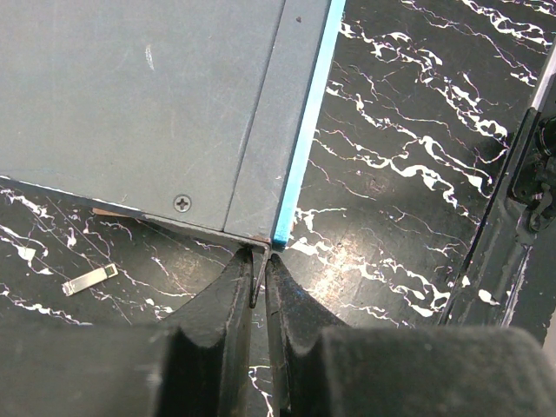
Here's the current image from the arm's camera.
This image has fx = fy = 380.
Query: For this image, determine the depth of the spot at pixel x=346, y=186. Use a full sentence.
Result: The scene depth at the spot at pixel x=346, y=186 is 45.8 centimeters.
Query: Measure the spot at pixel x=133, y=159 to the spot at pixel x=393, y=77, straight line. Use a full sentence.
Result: The estimated distance from the spot at pixel x=393, y=77 to the spot at pixel x=133, y=159 is 45.1 centimeters.
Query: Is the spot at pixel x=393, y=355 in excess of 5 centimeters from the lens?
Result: no
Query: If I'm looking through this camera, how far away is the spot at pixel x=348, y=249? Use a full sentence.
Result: Relative to the camera, the spot at pixel x=348, y=249 sits at a depth of 44.4 centimeters.
